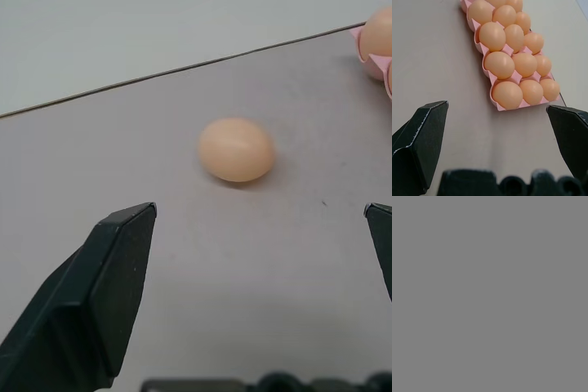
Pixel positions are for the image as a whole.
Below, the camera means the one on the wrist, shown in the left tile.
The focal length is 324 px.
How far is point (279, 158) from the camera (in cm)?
21.1
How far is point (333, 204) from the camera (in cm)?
18.7
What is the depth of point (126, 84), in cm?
26.8
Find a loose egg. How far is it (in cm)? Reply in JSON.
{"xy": [236, 149], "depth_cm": 18.0}
